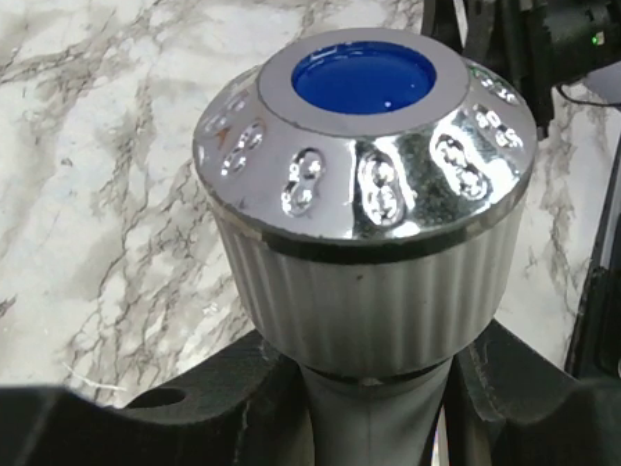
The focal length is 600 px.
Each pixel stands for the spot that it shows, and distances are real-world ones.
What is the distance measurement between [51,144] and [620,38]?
0.386 m

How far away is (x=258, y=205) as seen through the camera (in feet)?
0.214

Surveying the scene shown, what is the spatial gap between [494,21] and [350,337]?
25.7 centimetres

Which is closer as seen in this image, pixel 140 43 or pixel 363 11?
pixel 140 43

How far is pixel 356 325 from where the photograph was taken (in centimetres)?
7.1

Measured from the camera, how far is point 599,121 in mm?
671

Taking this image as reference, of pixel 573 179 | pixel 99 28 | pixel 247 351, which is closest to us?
pixel 247 351

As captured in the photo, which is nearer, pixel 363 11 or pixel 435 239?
pixel 435 239

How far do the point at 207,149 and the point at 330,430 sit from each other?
51mm

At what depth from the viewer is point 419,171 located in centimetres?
6.2

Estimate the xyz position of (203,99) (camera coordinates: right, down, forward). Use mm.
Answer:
(-86, -111, 513)

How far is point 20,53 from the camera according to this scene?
19.01 inches

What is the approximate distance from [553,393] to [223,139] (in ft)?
0.166

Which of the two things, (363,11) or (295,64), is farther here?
(363,11)

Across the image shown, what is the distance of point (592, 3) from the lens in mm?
311

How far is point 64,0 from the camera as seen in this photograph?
1.696 ft

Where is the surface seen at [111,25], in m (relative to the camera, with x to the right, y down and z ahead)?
(-0.160, -0.171, 0.519)

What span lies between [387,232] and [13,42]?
1.649 feet

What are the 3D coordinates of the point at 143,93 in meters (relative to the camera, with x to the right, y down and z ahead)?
(-0.129, -0.110, 0.498)

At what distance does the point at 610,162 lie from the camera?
2.102ft

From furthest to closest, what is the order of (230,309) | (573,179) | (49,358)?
(573,179) → (230,309) → (49,358)

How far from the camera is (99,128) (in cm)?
47.3
